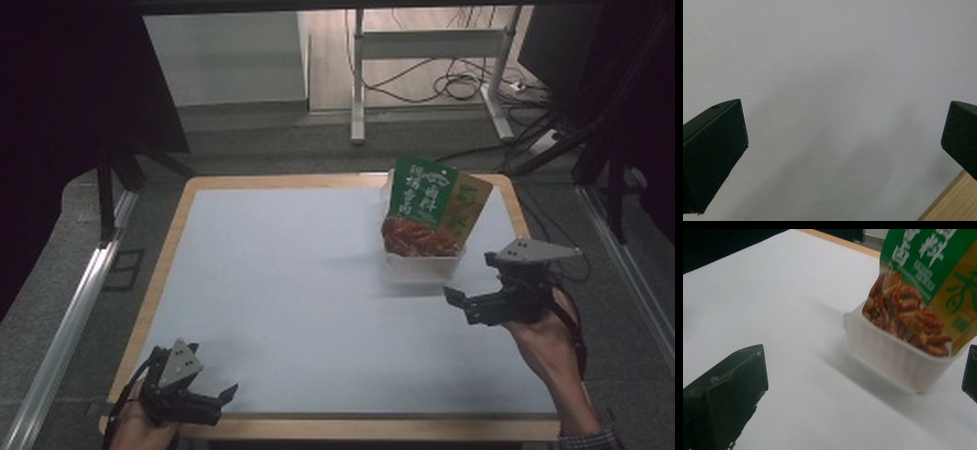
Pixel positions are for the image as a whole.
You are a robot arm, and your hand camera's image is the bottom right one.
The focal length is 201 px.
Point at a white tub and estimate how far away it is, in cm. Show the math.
Position in the image: (896, 361)
Opposite edges: (845, 330), (945, 370)
Apparent span = √((945 - 845)² + (370 - 330)²) = 108 px
True span ≈ 12.7 cm
Depth = focal length · true span / apparent span = 201 · 12.7 / 108 = 23.6 cm
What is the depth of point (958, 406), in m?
0.25
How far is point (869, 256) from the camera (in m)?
0.48
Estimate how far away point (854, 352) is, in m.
0.30
